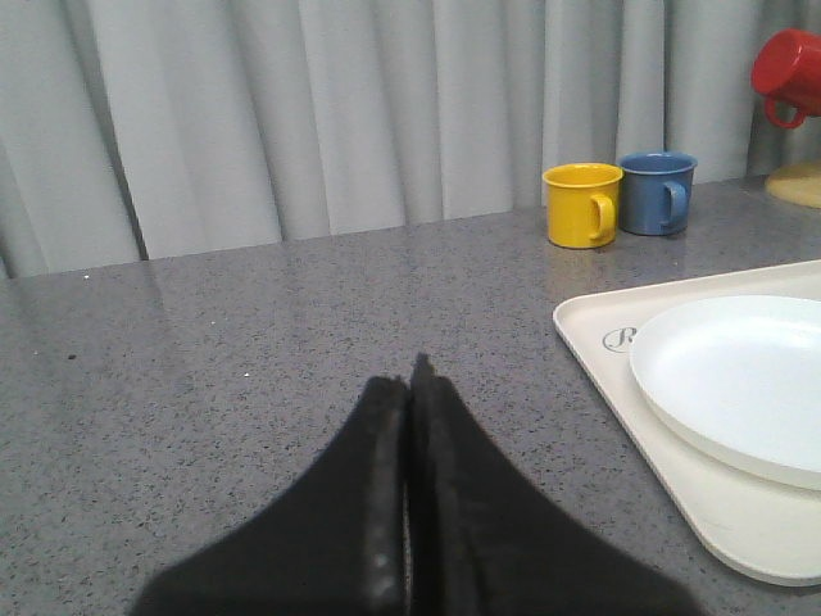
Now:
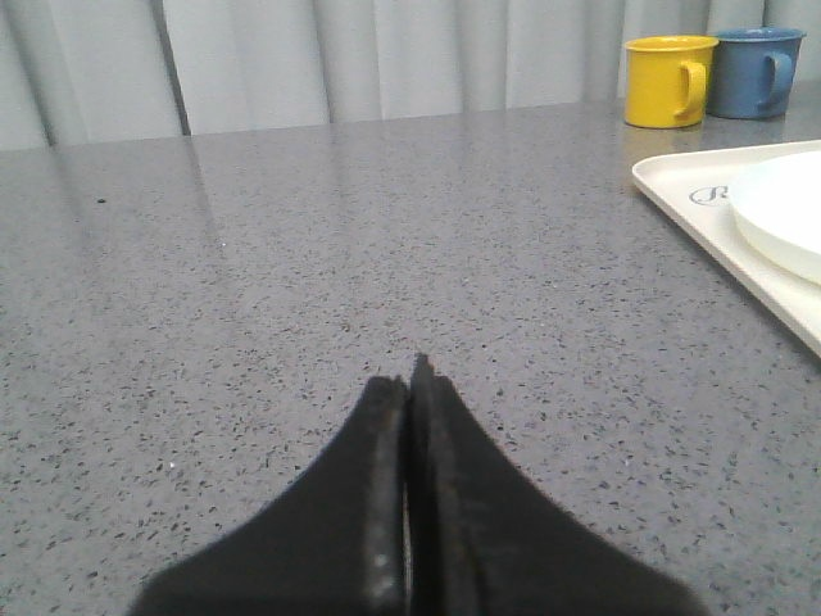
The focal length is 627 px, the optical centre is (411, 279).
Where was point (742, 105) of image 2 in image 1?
[648, 224]
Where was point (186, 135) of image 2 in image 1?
[144, 260]
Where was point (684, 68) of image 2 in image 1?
[594, 201]
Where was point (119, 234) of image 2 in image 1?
[94, 399]
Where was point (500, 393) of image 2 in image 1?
hidden
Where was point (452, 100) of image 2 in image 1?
[394, 213]
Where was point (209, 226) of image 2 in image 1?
[179, 386]
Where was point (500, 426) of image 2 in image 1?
out of view
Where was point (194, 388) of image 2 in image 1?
hidden
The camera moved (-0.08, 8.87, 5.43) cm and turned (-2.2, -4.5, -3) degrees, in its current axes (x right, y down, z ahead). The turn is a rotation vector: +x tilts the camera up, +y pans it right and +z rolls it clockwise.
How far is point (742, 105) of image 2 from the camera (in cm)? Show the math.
Same point in image 1: (648, 224)
Lens distortion: small
With the camera's turn undone = (648, 224) rotated by (2.2, 4.5, 3) degrees = (710, 212)
Shift in y = 212 - 105 = 107 px
Pixels from centre = 212 - 279 = -67 px
Depth = (focal length * move down - pixels from centre * move ahead) / shift = (627 * 8.87 - (-67) * 5.43) / 107 = (5561.49 - (-363.81)) / 107 = 5925.3 / 107 = 55.4 cm
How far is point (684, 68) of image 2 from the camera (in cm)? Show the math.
Same point in image 1: (594, 201)
Lens distortion: small
With the camera's turn undone = (594, 201) rotated by (2.2, 4.5, 3) degrees = (655, 185)
Shift in y = 185 - 68 = 117 px
Pixels from centre = 185 - 279 = -94 px
Depth = (focal length * move down - pixels from centre * move ahead) / shift = (627 * 8.87 - (-94) * 5.43) / 117 = (5561.49 - (-510.42)) / 117 = 6071.91 / 117 = 51.9 cm
